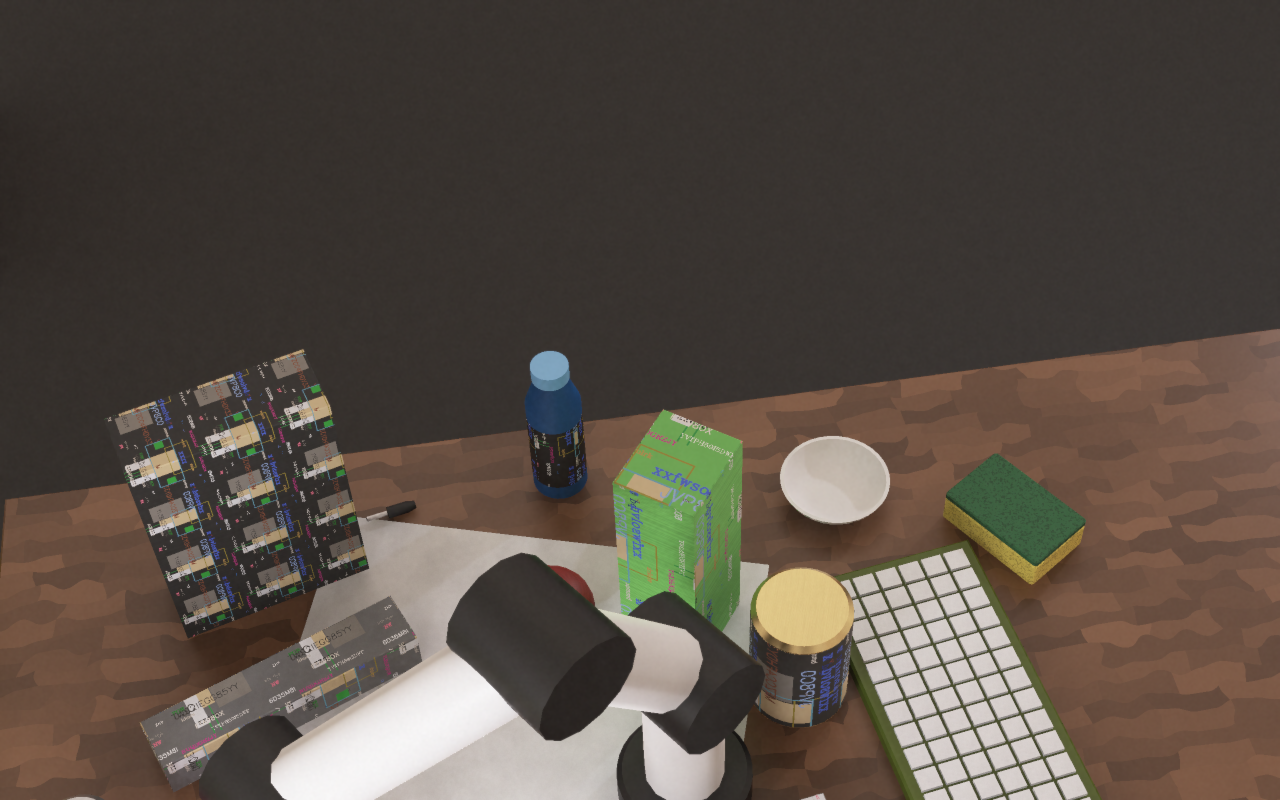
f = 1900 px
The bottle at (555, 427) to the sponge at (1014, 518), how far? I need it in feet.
Roughly 1.2ft in a straight line.

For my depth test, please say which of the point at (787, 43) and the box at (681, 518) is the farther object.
It's the point at (787, 43).

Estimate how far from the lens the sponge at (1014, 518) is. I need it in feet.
4.9ft, roughly.

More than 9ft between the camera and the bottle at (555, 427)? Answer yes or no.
no

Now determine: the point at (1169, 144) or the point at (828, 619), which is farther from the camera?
The point at (1169, 144) is farther.

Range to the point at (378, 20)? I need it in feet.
The camera is 10.0ft from the point at (378, 20).

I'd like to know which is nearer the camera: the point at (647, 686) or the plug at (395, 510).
The point at (647, 686) is nearer the lens.

